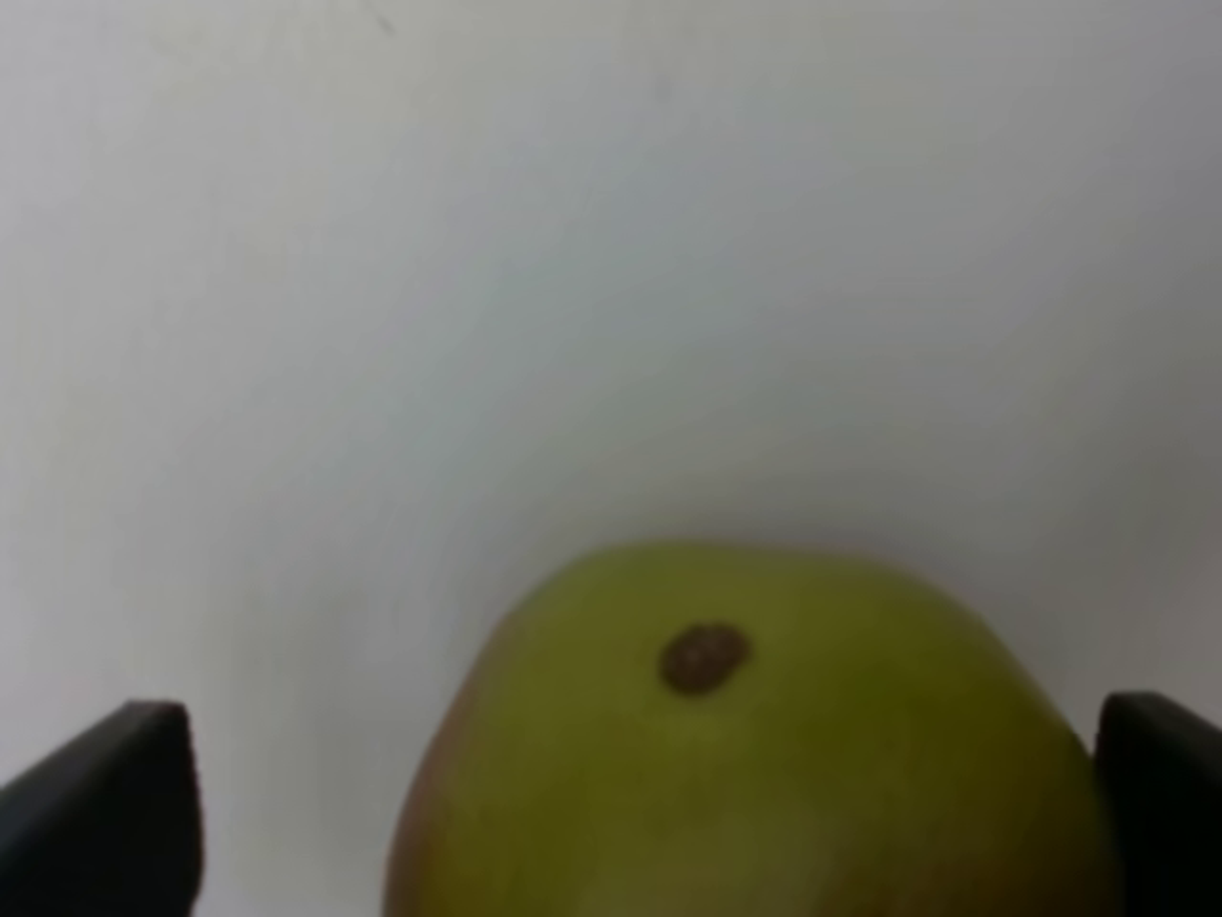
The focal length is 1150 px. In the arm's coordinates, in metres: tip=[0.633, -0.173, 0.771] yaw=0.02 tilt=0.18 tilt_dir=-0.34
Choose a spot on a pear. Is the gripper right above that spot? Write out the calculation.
Pear: at (745, 747)
Spot straight below the gripper: (604, 603)
Gap right in the picture ≈ 0.003 m
Gap up in the picture ≈ 0.018 m, after correcting for the viewing angle (in raw pixels, the point is below the landing spot)
Picture right, in the arm's axes = (cos(yaw), sin(yaw)) = (cos(0.02), sin(0.02)) = (1.000, 0.020)
Picture up, in the arm's axes = (-sin(yaw), cos(yaw)) = (-0.020, 1.000)
Move = gap right × picture right + gap up × picture up = 0.003 × (1.000, 0.020) + 0.018 × (-0.020, 1.000) = (0.003, 0.018) m
Goal = tip + move = (0.633, -0.173) + (0.003, 0.018) = (0.636, -0.155) m
Distance to move = √(0.003² + 0.018²) = 0.018 m
Lined up (within 0.02 m)? 0.018 < 0.02, so yes
